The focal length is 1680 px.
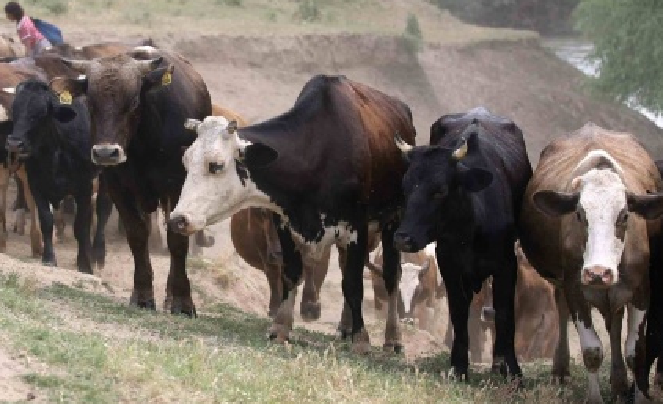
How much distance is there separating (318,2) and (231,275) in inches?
760

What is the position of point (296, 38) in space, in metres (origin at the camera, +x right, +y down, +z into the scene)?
(-0.68, -3.12, 32.17)

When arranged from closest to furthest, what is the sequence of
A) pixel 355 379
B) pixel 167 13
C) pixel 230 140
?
pixel 355 379 < pixel 230 140 < pixel 167 13

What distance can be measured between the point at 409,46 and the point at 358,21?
7.20ft

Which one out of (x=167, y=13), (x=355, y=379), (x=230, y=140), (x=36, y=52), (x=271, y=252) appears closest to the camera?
(x=355, y=379)

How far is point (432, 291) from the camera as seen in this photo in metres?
19.5

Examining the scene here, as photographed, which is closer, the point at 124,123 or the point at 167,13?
the point at 124,123

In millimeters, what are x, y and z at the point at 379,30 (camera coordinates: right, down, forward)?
(986, -3523, 34658)

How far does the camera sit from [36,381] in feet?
28.9

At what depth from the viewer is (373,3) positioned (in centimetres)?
3778

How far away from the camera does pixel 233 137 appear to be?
12.9 m

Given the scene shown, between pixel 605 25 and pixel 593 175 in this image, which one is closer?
pixel 593 175

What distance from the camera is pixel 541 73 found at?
124 feet

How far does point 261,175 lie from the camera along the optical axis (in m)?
13.0

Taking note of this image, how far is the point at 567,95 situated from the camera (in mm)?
37167

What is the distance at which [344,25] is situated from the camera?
114ft

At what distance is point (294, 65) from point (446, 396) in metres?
21.0

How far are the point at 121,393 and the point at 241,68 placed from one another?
72.1ft

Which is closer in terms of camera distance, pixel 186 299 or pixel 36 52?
pixel 186 299

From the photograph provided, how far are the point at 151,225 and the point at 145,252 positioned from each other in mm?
4665

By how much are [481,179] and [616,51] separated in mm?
22233

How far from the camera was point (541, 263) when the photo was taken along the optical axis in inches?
516

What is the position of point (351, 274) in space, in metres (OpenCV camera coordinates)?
(0.16, 0.58, 13.48)
